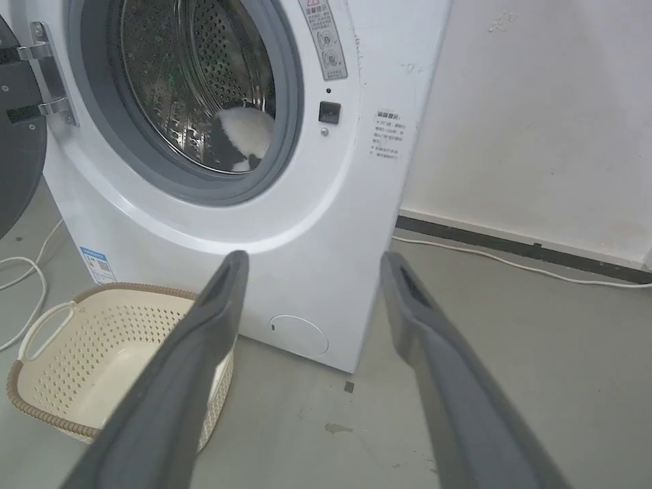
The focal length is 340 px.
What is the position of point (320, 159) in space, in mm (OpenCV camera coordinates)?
(-5, -103, 421)

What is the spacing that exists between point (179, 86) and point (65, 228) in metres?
0.60

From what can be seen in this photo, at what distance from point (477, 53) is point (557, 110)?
0.21 meters

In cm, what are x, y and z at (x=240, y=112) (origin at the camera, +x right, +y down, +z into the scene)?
(-16.7, -26.2, 67.9)

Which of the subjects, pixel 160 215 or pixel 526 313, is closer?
pixel 160 215

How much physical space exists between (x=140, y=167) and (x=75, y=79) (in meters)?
0.14

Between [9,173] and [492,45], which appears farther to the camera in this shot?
[492,45]

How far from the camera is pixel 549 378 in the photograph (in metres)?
0.67

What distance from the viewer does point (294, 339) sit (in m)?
0.61

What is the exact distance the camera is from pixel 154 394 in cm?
7.4

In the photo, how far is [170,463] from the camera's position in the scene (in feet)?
0.21

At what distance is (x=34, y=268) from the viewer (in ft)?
2.60

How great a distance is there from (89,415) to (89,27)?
1.960ft

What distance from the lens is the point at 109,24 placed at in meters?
0.47

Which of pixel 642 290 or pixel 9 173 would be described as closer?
pixel 9 173

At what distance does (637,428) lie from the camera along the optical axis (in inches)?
23.34

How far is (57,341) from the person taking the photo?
51.0 centimetres

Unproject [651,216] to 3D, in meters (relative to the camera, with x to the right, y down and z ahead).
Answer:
(0.767, -0.066, 0.796)

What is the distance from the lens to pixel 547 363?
69.2 cm

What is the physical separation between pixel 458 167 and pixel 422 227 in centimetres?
18.9

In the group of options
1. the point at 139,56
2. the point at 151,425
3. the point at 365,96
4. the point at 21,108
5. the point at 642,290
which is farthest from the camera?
the point at 642,290

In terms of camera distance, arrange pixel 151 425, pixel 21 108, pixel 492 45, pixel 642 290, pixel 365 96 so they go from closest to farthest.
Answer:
1. pixel 151 425
2. pixel 365 96
3. pixel 21 108
4. pixel 492 45
5. pixel 642 290

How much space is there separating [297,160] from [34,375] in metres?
0.51
